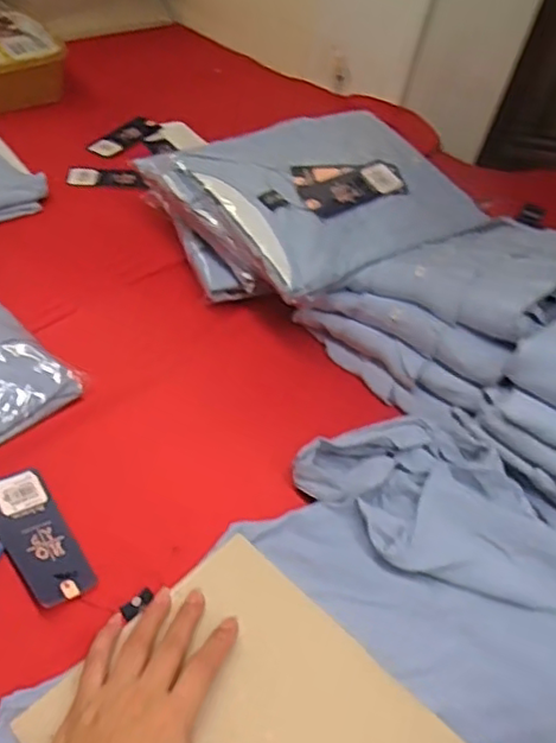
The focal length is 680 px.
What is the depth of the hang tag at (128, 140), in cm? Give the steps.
Opposite edges: (94, 154), (154, 121)
Actual size ≈ 9.8 cm
Size in the image = √((154 − 94)² + (154 − 121)²) = 68 px
Distance = focal length × actual size ÷ size in the image = 680 × 9.8 ÷ 68 = 98.0 cm
